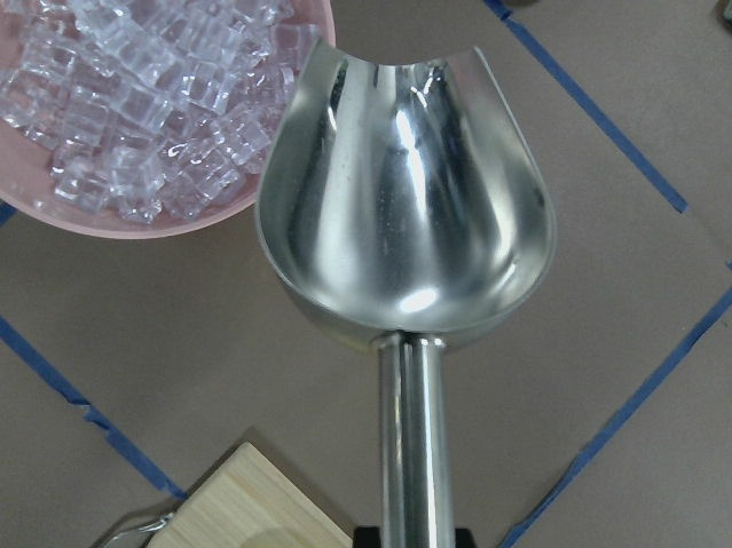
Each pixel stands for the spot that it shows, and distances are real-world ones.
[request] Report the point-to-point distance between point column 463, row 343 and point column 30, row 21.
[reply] 12.0 inches
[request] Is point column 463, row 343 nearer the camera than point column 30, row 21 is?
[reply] Yes
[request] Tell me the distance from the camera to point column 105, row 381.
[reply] 13.6 inches
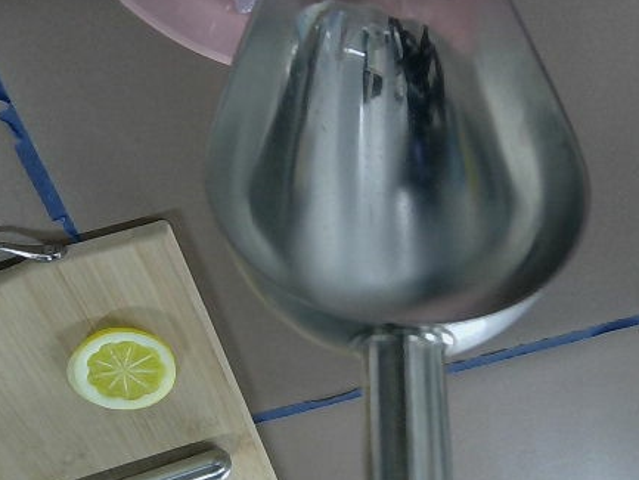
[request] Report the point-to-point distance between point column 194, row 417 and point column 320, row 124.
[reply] 14.9 inches
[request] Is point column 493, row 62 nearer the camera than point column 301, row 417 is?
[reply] Yes
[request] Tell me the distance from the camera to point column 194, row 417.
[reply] 18.8 inches
